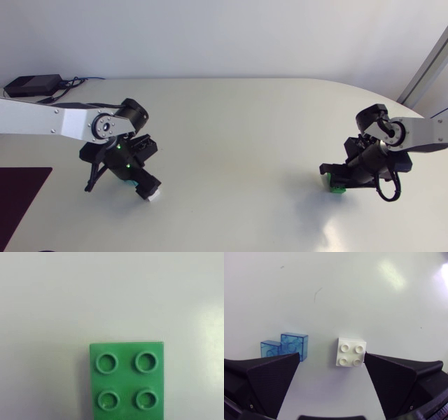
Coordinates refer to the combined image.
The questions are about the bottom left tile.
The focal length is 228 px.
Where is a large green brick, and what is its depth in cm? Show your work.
Location: (126, 400)
Edge pixels: (93, 408), (163, 406)
Span in the image = √((163 - 93)² + (408 - 406)²) = 70 px
Physical span ≈ 3.2 cm
Distance = focal length × physical span / span in the image = 228 × 3.2 / 70 = 10.4 cm
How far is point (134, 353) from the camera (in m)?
0.101
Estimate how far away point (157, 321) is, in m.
0.124
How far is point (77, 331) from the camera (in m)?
0.125
